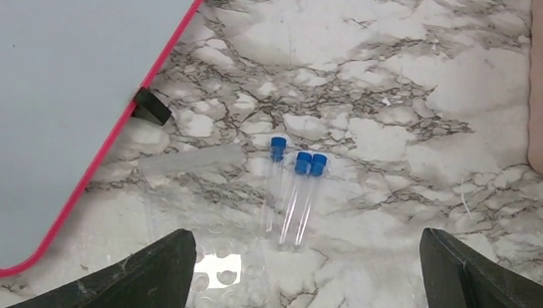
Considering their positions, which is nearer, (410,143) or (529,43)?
(410,143)

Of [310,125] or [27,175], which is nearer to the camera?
[27,175]

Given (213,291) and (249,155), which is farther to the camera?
(249,155)

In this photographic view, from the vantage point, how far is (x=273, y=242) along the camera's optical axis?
0.348 metres

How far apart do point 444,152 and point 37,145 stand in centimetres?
32.7

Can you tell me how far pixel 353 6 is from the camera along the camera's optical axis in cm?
43.7

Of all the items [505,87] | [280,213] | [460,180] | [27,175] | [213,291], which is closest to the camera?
[27,175]

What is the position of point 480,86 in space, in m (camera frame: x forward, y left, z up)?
(0.419, -0.213, 0.069)

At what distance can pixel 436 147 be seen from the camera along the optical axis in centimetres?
39.1

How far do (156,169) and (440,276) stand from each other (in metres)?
0.281

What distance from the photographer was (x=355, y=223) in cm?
35.9

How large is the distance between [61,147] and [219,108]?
0.410ft

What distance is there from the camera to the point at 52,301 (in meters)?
0.089

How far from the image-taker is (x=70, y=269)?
13.00 inches

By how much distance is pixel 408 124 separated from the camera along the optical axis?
0.397 metres

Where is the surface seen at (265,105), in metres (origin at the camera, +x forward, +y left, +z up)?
(0.390, 0.004, 0.043)

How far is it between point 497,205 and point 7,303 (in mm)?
402

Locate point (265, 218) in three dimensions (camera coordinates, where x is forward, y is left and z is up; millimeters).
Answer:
(354, 4, -53)

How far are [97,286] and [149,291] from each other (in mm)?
18

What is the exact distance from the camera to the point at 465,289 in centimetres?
9.7

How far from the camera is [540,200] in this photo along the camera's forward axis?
38.1 cm

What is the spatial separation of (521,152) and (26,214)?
0.420 m

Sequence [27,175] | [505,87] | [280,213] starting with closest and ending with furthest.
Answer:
[27,175] < [280,213] < [505,87]
